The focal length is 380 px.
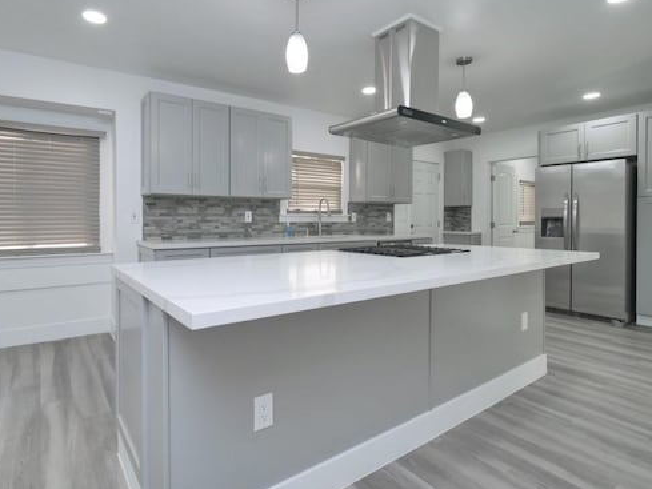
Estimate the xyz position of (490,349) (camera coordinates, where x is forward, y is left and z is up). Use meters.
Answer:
(2.54, -1.00, -0.65)

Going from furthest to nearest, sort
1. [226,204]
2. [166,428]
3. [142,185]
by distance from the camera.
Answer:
[226,204], [142,185], [166,428]

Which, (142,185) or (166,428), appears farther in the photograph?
(142,185)

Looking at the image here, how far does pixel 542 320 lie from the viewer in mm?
3049

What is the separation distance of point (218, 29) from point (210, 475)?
272 centimetres

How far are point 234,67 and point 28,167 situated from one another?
2090 mm

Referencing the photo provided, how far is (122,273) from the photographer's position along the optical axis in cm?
155

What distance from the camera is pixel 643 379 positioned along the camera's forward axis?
9.90 feet

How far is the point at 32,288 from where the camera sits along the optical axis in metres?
3.24

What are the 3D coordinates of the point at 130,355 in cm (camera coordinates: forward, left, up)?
(157, 83, -47)

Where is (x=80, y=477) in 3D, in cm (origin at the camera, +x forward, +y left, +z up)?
(164, 109, -102)

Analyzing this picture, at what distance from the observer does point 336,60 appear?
3253mm

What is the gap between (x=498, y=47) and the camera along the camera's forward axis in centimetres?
311

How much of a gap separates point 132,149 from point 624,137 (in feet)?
17.0

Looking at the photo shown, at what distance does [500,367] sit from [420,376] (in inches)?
33.1

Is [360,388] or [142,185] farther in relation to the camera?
[142,185]

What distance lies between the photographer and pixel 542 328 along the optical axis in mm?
3035

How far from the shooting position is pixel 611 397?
2.68 meters

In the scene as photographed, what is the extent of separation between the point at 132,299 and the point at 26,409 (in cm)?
143

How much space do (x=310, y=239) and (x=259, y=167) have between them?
931 mm

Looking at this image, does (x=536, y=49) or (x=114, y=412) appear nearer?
(x=114, y=412)

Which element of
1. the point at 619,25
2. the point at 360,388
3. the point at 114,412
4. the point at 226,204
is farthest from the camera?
the point at 226,204

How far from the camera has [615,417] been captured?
7.96 feet
